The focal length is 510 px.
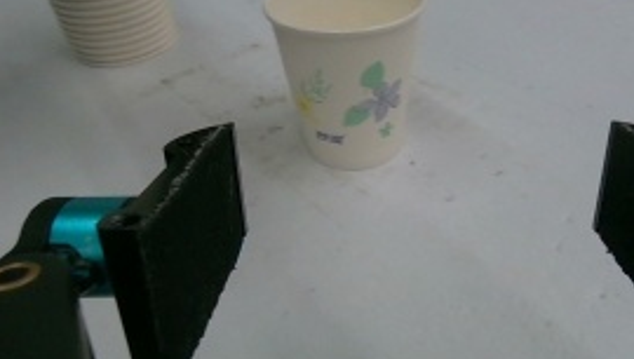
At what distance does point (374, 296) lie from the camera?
204 mm

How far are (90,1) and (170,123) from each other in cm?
10.4

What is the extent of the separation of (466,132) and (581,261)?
0.10m

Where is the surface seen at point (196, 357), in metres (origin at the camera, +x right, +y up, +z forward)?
(-0.044, -0.066, 0.195)

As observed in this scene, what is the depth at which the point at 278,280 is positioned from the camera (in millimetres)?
217

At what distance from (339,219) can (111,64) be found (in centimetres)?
22.4

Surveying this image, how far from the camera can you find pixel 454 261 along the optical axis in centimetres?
21.3

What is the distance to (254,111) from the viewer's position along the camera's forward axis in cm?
31.4

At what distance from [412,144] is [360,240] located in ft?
0.25

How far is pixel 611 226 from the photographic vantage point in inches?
4.04

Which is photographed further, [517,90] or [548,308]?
[517,90]

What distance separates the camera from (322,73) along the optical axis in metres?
0.22

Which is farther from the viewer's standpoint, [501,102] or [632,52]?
[632,52]

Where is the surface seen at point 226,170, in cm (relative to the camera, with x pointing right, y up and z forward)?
(-1.8, 0.2, 10.8)

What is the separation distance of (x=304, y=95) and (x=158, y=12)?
0.610 feet

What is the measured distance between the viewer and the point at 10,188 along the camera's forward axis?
0.926 feet

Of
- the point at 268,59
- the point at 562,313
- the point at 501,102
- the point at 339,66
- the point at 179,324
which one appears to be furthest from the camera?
the point at 268,59

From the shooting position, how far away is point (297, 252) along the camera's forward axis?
22.7 centimetres

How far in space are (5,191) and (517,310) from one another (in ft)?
0.84

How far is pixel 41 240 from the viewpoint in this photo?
85 mm

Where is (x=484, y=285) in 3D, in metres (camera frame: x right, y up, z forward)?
(0.069, -0.043, 0.202)

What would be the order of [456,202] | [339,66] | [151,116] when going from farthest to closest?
[151,116], [456,202], [339,66]

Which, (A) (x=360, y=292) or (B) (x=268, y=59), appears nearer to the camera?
(A) (x=360, y=292)
